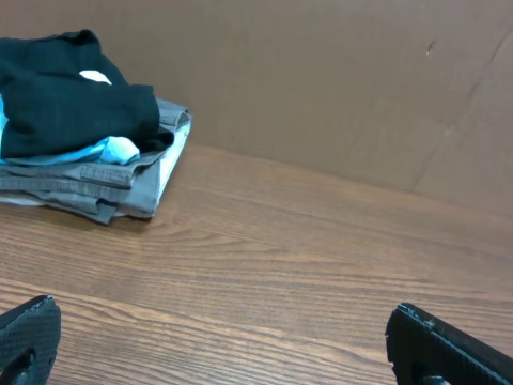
**What's the horizontal offset of the black fabric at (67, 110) from the tool tip in this view? (in metres)**
Left by 0.146 meters

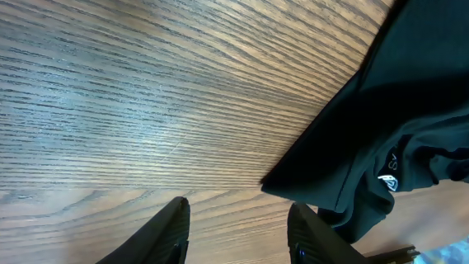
**What's the horizontal offset of the white logo at (385, 177) from the tool tip in this view? (in metres)**
Right by 0.127 meters

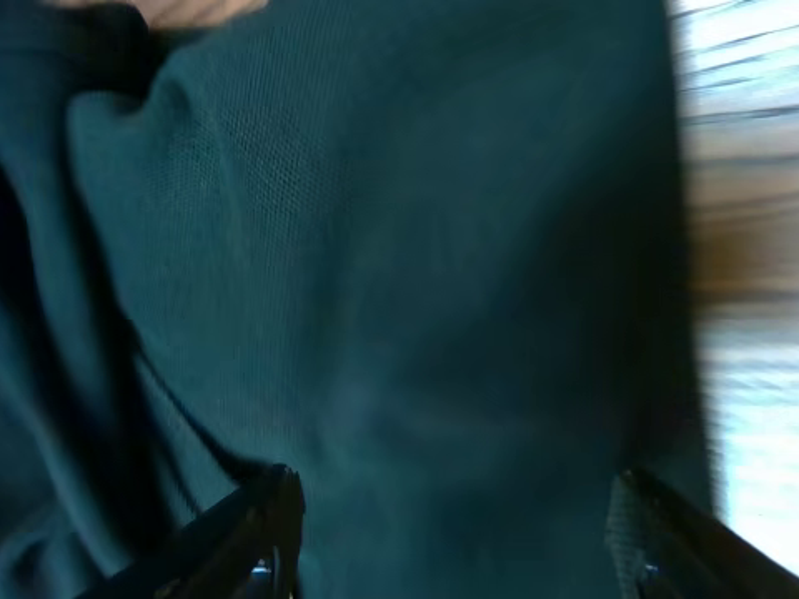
**What's the horizontal offset of the dark fabric at (305, 240) from the tool tip in this view? (in metres)**
Left by 0.041 meters

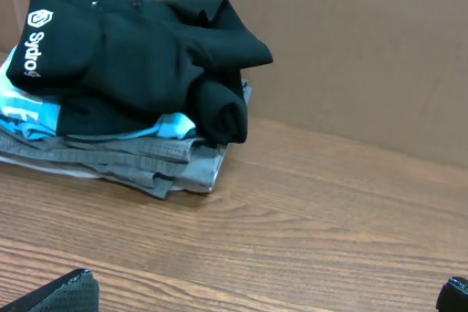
**What's the horizontal offset of the dark fabric at (141, 53) from the tool tip in this view? (in metres)**
Left by 0.110 meters

